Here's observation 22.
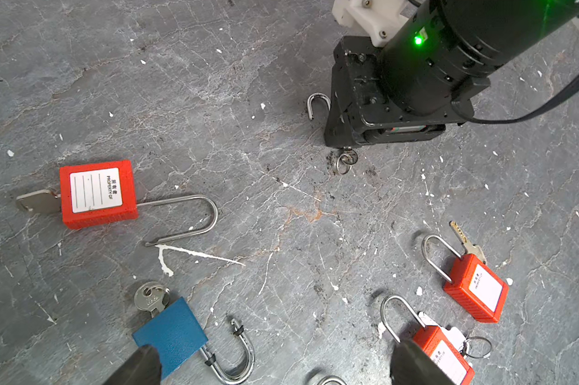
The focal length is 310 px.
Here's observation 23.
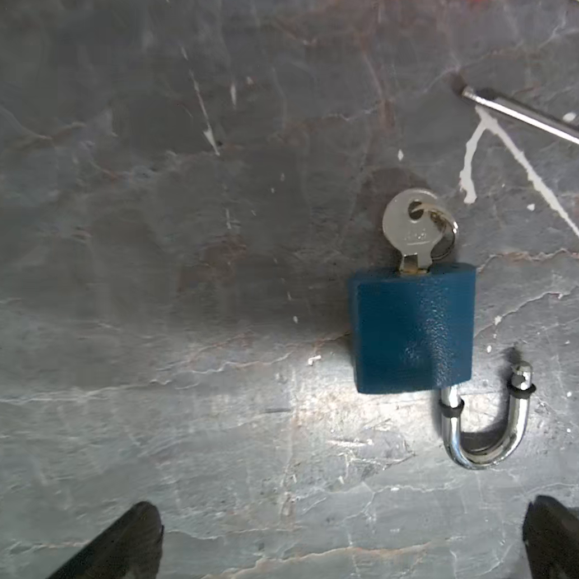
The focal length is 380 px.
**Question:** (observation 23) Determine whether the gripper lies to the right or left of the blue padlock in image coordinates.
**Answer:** left

